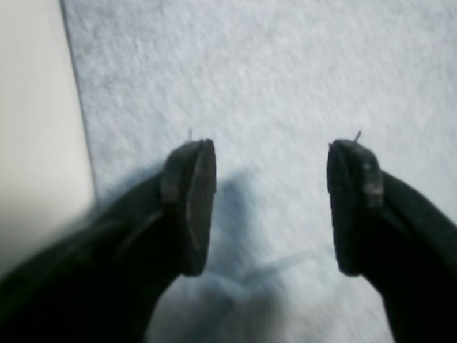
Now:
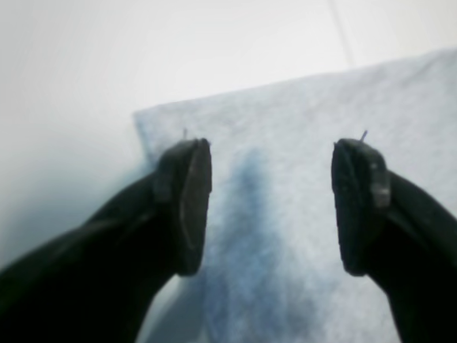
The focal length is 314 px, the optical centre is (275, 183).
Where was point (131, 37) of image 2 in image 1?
out of view
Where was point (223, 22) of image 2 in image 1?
out of view
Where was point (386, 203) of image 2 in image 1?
on the gripper
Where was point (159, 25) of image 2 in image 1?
out of view
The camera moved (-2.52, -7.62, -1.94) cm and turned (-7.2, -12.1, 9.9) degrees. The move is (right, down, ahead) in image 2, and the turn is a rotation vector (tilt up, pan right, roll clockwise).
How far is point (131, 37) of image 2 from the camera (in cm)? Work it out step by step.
Same point in image 1: out of view, so can't triangulate
Estimated depth ≈ 16.7 cm
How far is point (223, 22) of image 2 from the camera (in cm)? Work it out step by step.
Same point in image 1: out of view, so can't triangulate
Estimated depth ≈ 18.0 cm
